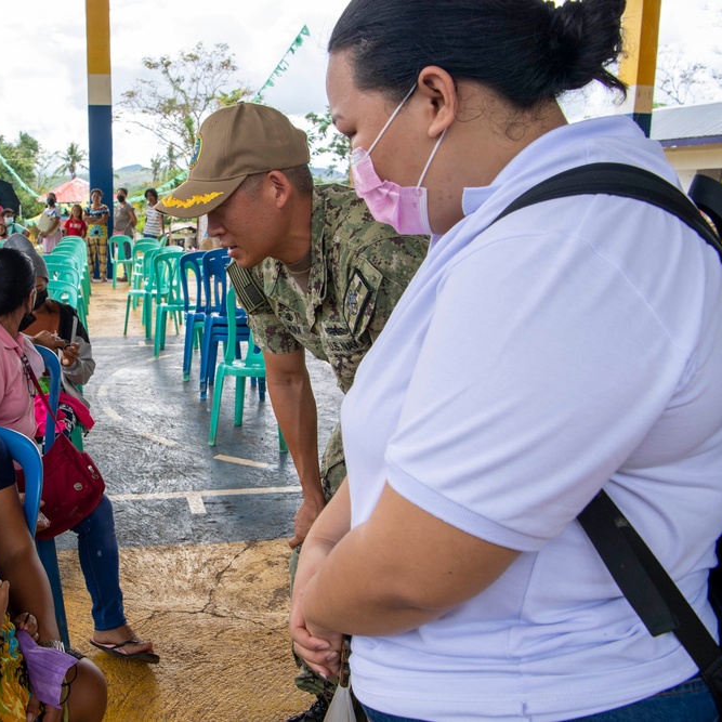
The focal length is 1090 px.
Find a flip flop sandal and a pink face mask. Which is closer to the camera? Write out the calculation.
Flip flop sandal: pixel (127, 656), depth ≈ 268.5 cm
Pink face mask: pixel (390, 193), depth ≈ 138.9 cm
Depths: 138.9 < 268.5
Closer to the camera: pink face mask
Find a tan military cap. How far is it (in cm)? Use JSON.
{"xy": [235, 156], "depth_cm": 210.6}
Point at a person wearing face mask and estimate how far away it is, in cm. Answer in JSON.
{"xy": [14, 408], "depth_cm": 265.2}
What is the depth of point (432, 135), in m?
1.31
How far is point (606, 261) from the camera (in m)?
1.13
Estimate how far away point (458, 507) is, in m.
1.15
